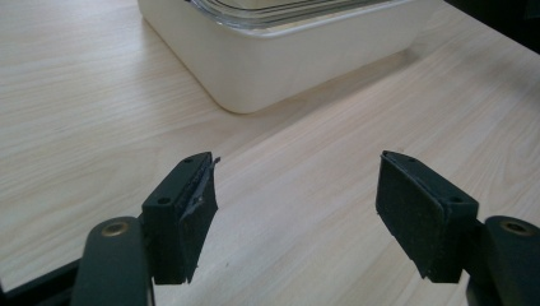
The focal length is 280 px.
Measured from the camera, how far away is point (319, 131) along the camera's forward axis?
233mm

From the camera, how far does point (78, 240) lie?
148mm

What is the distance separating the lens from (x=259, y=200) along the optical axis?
184mm

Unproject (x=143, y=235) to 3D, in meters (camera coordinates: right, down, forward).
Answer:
(-0.030, 0.020, 0.065)

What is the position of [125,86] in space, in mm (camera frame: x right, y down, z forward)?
(-115, -53, 220)

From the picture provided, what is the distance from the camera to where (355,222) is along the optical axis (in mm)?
188

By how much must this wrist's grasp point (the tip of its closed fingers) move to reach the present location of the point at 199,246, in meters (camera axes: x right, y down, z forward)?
(-0.031, 0.021, -0.032)

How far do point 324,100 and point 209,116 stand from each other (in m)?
0.108

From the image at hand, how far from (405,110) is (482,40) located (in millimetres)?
273

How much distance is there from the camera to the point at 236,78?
0.626ft

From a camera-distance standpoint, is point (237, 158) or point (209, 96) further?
point (209, 96)

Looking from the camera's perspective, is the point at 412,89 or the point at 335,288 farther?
the point at 412,89

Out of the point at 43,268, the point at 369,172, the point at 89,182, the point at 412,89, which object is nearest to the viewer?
the point at 43,268

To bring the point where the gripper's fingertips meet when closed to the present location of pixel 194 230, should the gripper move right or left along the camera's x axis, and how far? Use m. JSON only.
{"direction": "left", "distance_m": 0.032}

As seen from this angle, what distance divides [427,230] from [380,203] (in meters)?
0.025

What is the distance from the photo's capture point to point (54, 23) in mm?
248

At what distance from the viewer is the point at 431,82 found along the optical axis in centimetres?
31.6

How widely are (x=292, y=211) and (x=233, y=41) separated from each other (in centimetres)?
11.4

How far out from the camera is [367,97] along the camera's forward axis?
27.4cm

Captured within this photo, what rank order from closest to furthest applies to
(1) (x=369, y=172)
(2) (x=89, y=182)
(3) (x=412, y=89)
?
(2) (x=89, y=182), (1) (x=369, y=172), (3) (x=412, y=89)

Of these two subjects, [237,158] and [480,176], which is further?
[480,176]

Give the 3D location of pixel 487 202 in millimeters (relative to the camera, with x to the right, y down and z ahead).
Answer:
(179, 41, 224)

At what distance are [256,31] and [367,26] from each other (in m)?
0.122

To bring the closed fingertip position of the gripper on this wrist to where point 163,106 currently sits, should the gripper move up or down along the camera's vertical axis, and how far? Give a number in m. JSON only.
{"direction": "up", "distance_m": 0.043}

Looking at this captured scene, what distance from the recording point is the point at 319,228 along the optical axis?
0.180 m

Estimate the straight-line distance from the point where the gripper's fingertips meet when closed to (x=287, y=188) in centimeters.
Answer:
8.3

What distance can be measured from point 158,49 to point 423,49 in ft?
1.077
